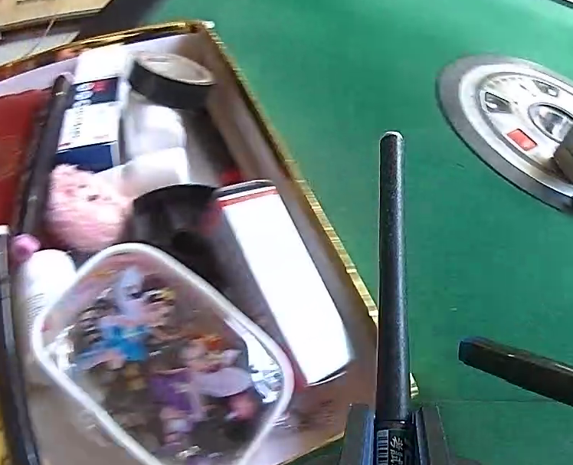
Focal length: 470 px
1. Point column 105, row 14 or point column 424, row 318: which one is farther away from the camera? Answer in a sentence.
The farther one is point column 105, row 14.
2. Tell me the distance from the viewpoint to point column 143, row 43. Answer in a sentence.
It's roughly 334 mm from the lens.
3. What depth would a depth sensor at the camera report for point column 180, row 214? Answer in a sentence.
I'd estimate 240 mm.
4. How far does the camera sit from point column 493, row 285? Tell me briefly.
Roughly 259 mm from the viewpoint.
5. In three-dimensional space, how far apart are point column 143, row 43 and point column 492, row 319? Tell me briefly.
approx 314 mm
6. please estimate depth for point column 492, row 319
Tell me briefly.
Close to 244 mm.
